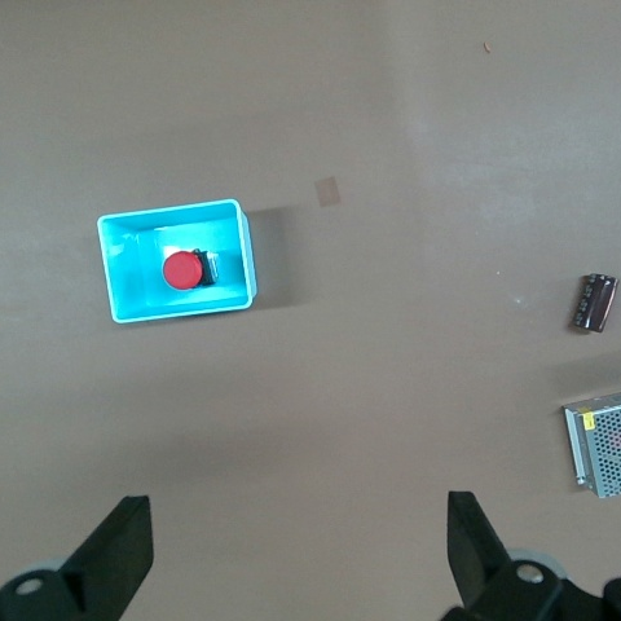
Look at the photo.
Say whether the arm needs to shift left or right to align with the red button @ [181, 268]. Left
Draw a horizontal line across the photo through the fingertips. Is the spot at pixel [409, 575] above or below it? Below
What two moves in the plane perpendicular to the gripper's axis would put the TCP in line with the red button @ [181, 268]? 14.1 cm to the left, 8.0 cm up
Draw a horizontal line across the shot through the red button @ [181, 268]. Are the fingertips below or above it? Below
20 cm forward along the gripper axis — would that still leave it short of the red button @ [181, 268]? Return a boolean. True
